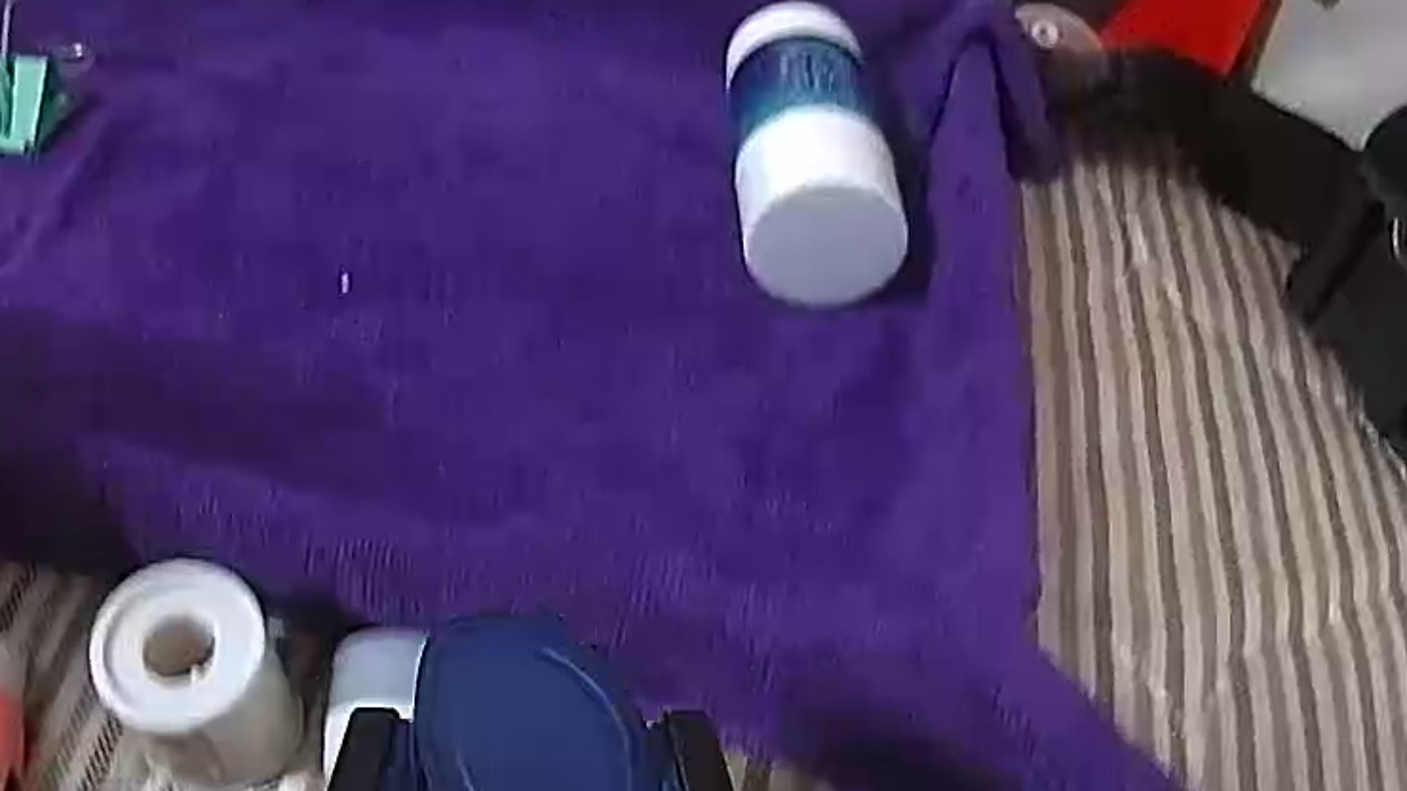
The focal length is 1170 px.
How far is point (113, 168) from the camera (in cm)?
29.0
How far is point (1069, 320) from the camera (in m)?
0.259
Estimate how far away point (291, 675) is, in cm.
20.1
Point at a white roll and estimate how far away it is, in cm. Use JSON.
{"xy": [194, 677], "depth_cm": 17.2}
